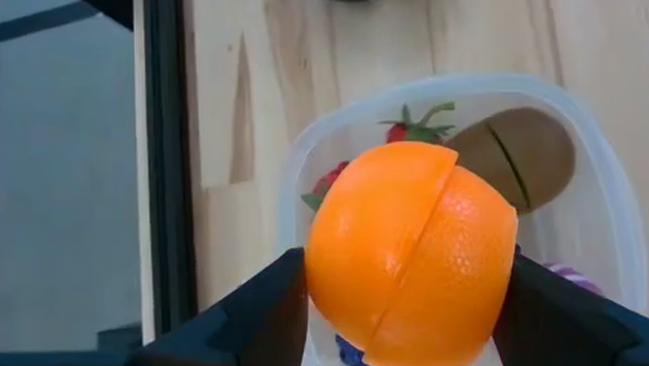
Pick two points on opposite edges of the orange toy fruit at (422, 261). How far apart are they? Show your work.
True size ≈ 4.3 cm
Opposite edges: (309, 231), (507, 284)
Size in pixels = √((507 - 309)² + (284 - 231)²) = 205 px
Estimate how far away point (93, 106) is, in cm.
141.5
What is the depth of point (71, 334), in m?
1.363
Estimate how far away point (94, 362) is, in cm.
3.5
